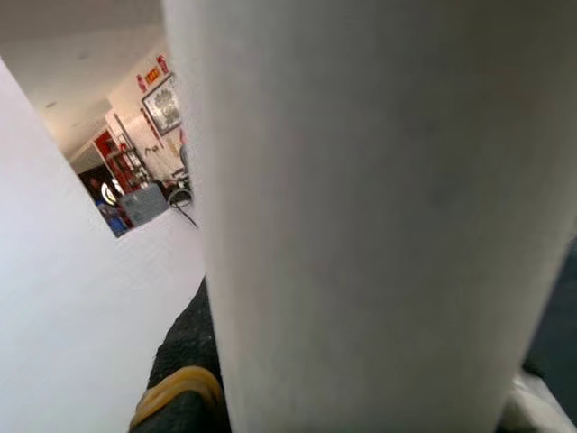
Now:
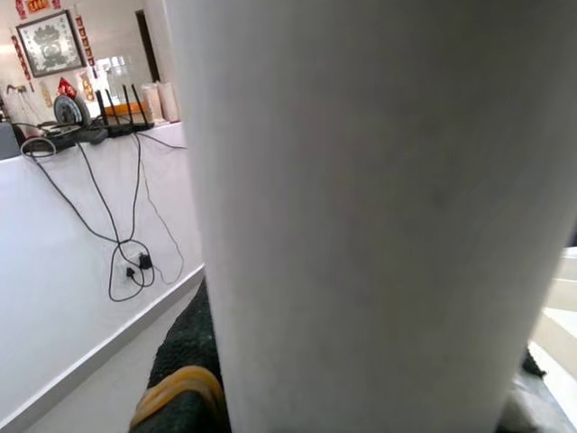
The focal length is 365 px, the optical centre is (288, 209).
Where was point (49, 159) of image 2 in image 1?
[189, 206]
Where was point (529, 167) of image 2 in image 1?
out of view
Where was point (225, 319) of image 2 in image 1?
on the gripper
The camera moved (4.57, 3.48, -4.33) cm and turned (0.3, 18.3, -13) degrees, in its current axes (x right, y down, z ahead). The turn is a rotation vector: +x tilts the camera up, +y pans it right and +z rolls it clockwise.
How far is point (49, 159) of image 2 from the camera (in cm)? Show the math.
Match in image 1: (189, 206)
Lens distortion: small
Without the rotation = (189, 206) rotated by (-0.3, -18.3, 13) degrees = (52, 167)
Parallax in y = 167 - 159 = 8 px, too small to triangulate
Depth ~ 128.2 cm
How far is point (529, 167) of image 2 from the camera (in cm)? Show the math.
Match in image 1: out of view, so can't triangulate
Depth ~ 4.7 cm
